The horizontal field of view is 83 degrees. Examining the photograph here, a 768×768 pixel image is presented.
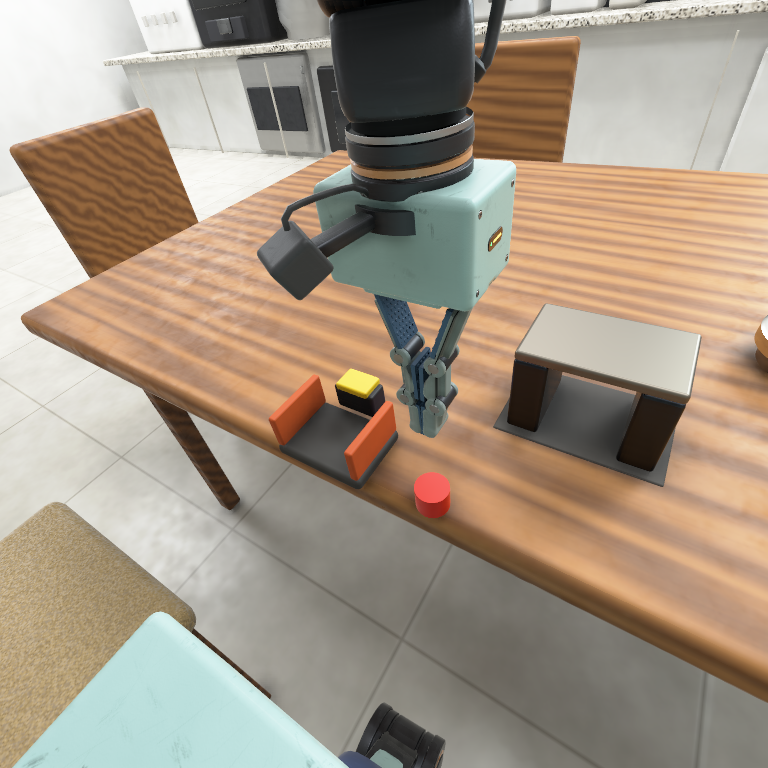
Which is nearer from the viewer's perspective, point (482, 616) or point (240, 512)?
point (482, 616)

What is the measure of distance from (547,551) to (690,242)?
68.3 centimetres

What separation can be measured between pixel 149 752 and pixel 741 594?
1.424 ft

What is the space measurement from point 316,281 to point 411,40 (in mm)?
103

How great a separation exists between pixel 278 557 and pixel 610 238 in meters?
1.141

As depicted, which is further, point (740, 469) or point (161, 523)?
point (161, 523)

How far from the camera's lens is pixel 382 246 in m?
0.232

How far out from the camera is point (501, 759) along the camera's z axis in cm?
86.9

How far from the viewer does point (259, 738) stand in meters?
0.134

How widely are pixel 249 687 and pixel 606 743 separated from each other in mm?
1069

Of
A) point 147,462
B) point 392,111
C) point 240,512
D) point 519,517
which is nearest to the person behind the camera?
point 392,111

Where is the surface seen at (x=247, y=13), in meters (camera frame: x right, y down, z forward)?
(-1.144, -3.105, 3.635)

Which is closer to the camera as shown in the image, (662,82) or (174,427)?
(174,427)

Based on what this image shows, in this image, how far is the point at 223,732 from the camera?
0.136 metres

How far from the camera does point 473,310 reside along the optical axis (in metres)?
0.700

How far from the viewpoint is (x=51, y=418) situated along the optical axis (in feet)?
5.915

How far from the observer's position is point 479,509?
0.441m

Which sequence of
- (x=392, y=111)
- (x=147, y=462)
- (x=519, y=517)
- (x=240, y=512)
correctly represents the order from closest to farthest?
(x=392, y=111), (x=519, y=517), (x=240, y=512), (x=147, y=462)

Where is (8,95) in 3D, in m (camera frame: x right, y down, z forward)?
(-3.747, -2.879, 4.329)

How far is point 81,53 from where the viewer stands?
471.7 cm

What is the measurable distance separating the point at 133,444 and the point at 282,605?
35.94 inches

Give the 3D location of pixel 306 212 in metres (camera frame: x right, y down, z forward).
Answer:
(-0.197, -0.435, 1.101)

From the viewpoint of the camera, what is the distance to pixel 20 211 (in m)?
4.037
